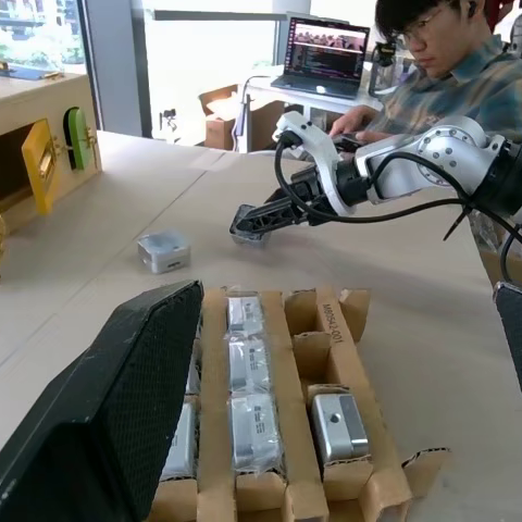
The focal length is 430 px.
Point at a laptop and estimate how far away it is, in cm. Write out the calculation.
Pixel: (325, 51)
Endpoints: (287, 51), (363, 64)
Apparent size = √((363 − 287)² + (64 − 51)²) = 77 px
Real size ≈ 26.8 cm
Distance = focal length × real size / apparent size = 430 × 26.8 / 77 = 149.7 cm
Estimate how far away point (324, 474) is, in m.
0.21
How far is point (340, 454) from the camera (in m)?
0.22
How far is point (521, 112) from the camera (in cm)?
79.0
